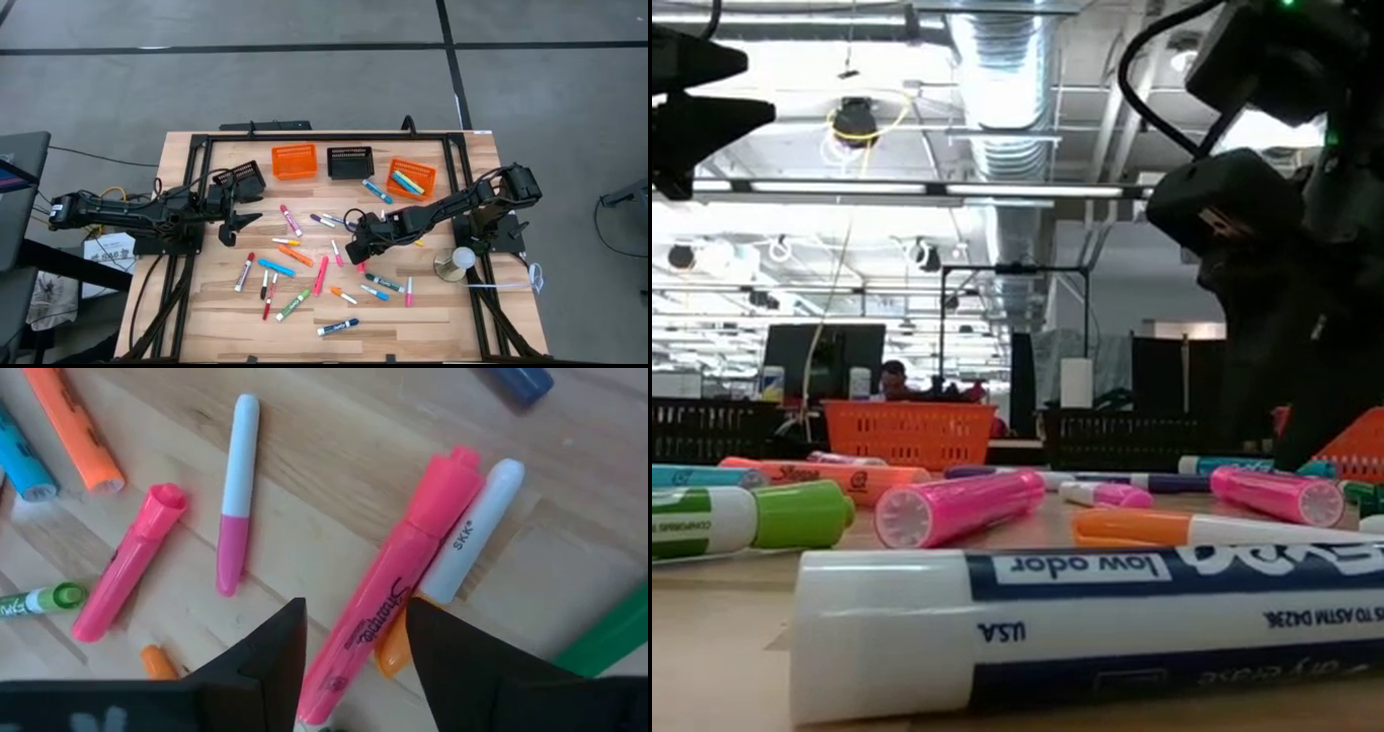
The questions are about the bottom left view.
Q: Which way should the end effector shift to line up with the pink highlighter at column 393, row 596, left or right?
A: Right.
